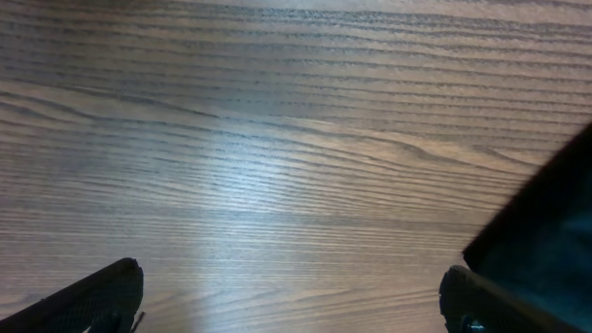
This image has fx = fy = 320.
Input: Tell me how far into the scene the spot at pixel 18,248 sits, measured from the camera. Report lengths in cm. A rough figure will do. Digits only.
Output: 20
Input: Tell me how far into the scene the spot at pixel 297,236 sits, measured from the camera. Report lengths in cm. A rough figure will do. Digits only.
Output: 24
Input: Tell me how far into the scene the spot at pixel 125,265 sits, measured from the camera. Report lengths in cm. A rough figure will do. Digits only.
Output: 9
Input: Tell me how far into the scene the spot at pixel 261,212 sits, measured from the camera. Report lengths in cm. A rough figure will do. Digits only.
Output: 22
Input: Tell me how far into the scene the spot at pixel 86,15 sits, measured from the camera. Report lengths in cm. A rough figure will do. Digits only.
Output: 13
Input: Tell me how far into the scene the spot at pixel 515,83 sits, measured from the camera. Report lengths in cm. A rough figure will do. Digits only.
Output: 19
